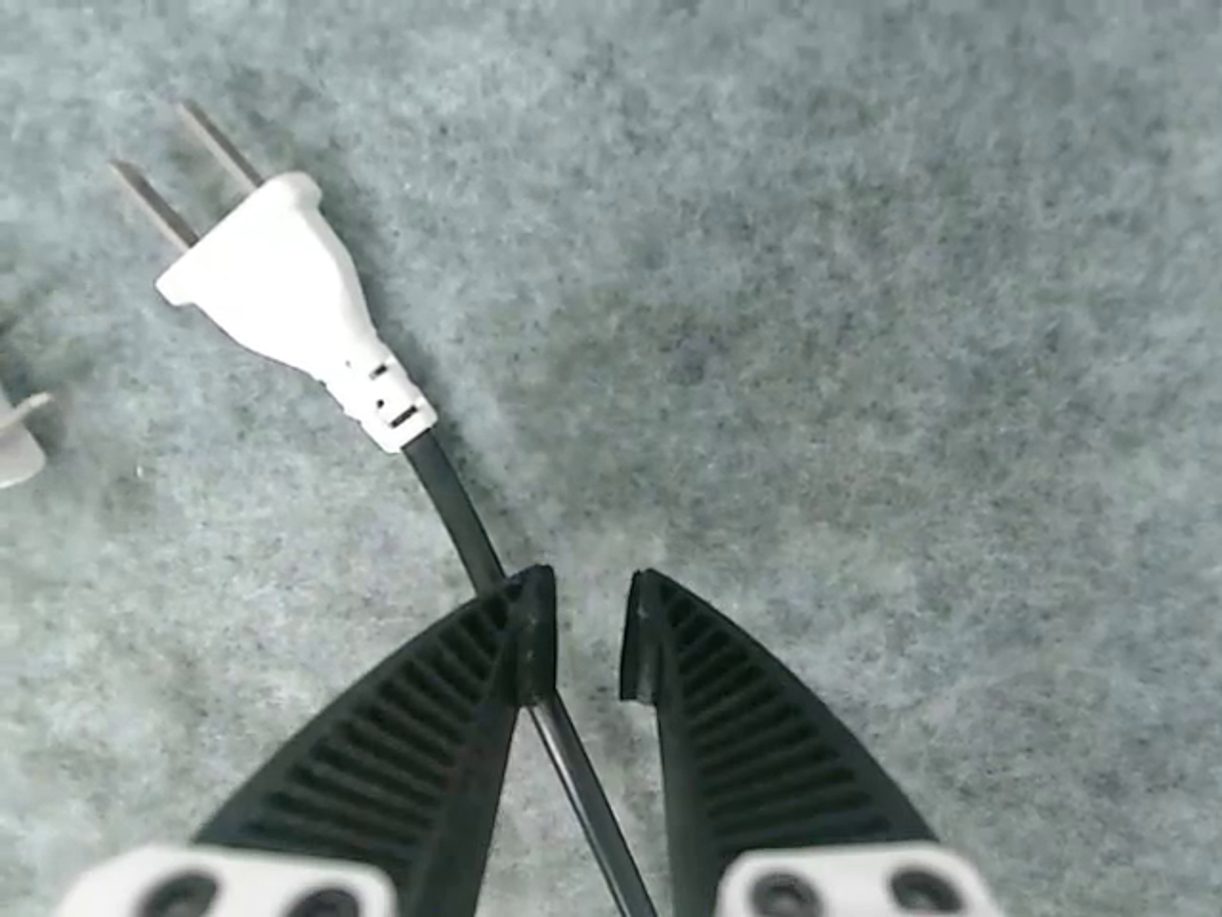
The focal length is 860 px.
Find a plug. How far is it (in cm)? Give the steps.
Pixel: (270, 276)
Edge pixels: (239, 343), (324, 220)
Apparent size = √((324 - 239)² + (343 - 220)²) = 150 px
True size ≈ 2.1 cm
Distance from the camera = focal length · true size / apparent size = 860 · 2.1 / 150 = 12.0 cm
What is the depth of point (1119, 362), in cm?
12.8
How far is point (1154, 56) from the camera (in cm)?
12.0
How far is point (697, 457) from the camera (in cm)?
13.2
